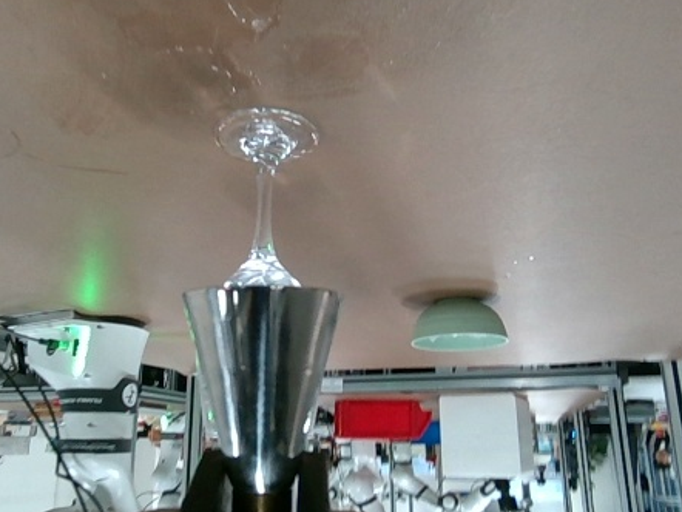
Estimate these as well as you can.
**Question:** Which of the spot at column 27, row 139 or the spot at column 148, row 235 is the shorter distance from the camera?
**Answer:** The spot at column 27, row 139

**Question:** Need the closer of the spot at column 488, row 64 and the spot at column 435, row 286 to the camera.
**Answer:** The spot at column 488, row 64

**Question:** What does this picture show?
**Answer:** In an upside-down view, your gripper holds a shiny metal cup in front of a stemmed glass on a table, with a green bowl further back and robot equipment in the background.

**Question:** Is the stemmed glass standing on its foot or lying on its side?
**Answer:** Standing on its foot

**Question:** So how far away from us is the silver cone-shaped metal cup at column 263, row 369 in this picture? (in meters)
**Answer:** 0.134m

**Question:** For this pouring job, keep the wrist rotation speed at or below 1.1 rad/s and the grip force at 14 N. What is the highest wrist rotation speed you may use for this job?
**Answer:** The highest wrist rotation speed allowed is 1.1 rad/s.

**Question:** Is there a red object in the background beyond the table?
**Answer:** Yes, there is a red object in the background.

